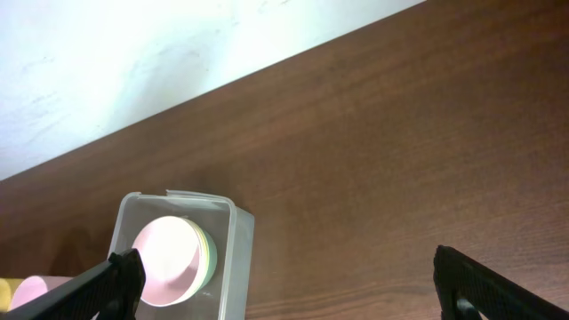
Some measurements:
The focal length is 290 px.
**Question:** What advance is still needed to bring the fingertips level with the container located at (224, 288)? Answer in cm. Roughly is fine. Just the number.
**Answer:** 18

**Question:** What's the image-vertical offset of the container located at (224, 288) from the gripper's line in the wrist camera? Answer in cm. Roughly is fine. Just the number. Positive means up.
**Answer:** -22

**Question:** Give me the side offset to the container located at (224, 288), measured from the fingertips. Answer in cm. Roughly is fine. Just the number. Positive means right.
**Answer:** -7

